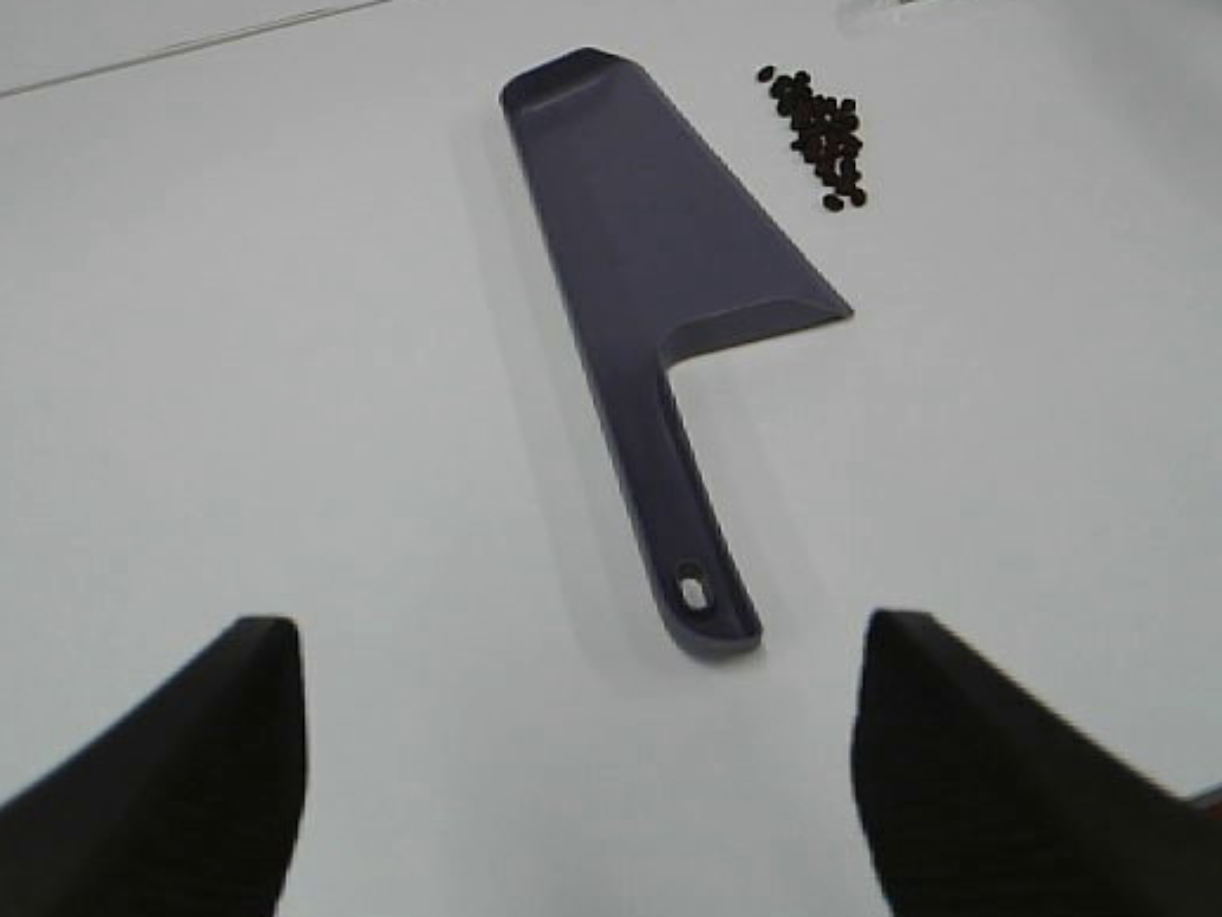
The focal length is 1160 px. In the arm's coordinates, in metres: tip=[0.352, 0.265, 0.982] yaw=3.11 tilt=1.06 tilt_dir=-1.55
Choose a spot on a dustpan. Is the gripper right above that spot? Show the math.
Dustpan: pixel (658, 277)
Where the gripper would land: below the picture
Error right in the picture ≈ 0.019 m
Error up in the picture ≈ 0.318 m
Picture right, in the arm's axes = (cos(yaw), sin(yaw)) = (cos(3.11), sin(3.11)) = (-1.000, 0.032)
Picture up, in the arm's axes = (-sin(yaw), cos(yaw)) = (-0.032, -1.000)
Move = error right · picture right + error up · picture up = 0.019 · (-1.000, 0.032) + 0.318 · (-0.032, -1.000) = (-0.029, -0.317) m
Target = tip + move = (0.352, 0.265) + (-0.029, -0.317) = (0.323, -0.052) m
Distance to move = √((-0.029)² + (-0.317)²) = 0.318 m
Lined up (within 0.02 m)? 0.318 ≥ 0.02, so no
